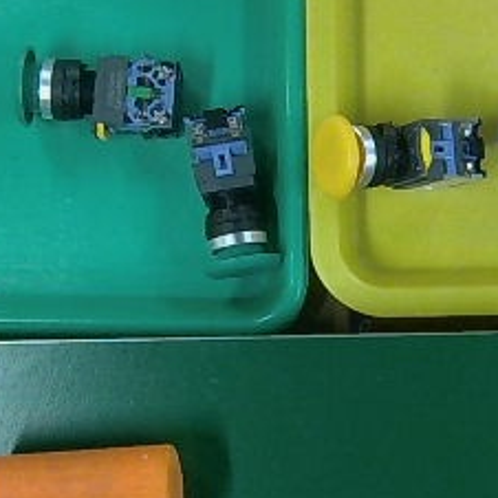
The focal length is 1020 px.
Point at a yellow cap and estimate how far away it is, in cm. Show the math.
Location: (336, 155)
Edge pixels: (337, 115), (337, 199)
Size in pixels = 199 − 115 = 84 px
True size ≈ 3.8 cm
Distance = focal length × true size / size in pixels = 1020 × 3.8 / 84 = 46.1 cm
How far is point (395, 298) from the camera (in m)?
0.495
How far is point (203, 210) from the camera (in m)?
0.522
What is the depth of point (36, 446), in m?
0.456
